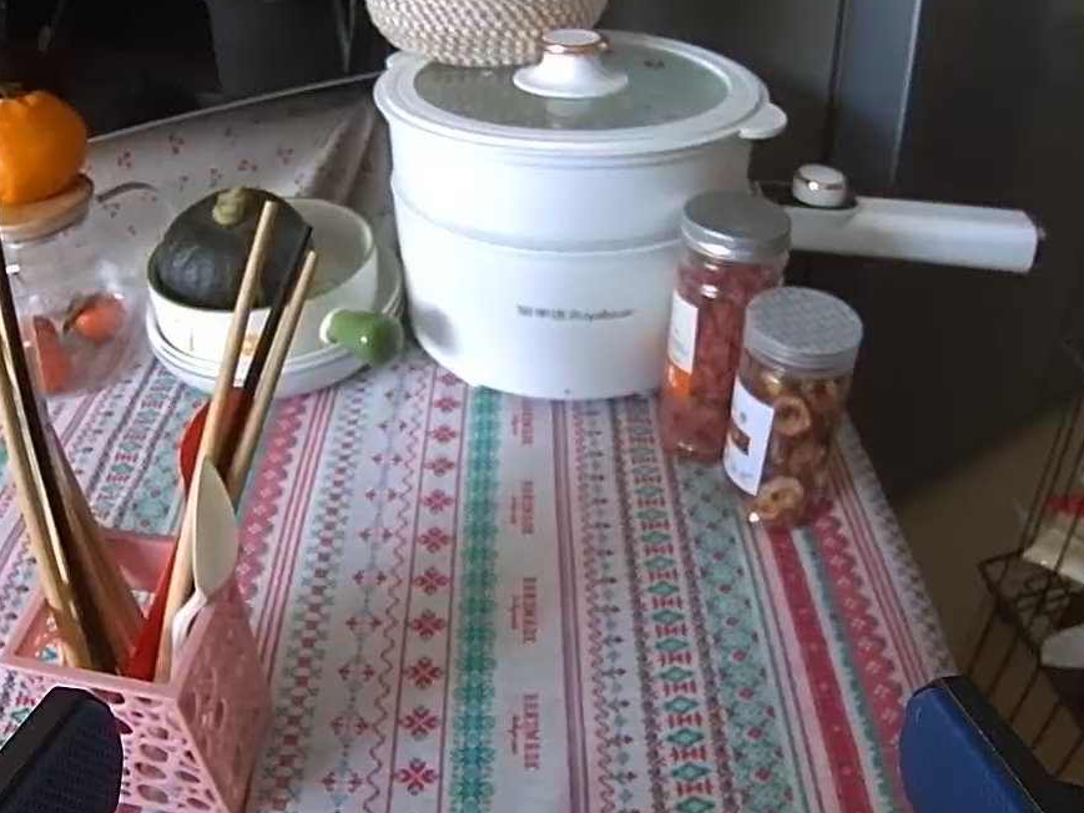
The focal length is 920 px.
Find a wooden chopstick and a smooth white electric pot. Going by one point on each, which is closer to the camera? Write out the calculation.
Wooden chopstick: at (275, 372), depth ≈ 32.8 cm
Smooth white electric pot: at (545, 186), depth ≈ 48.0 cm
Comparison: 32.8 < 48.0
Closer to the camera: wooden chopstick
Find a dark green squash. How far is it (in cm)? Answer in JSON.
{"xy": [205, 247], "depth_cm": 55.0}
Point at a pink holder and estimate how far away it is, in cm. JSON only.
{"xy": [191, 732], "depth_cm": 30.8}
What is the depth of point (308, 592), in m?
0.460
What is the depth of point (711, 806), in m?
0.361
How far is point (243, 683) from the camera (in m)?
0.364
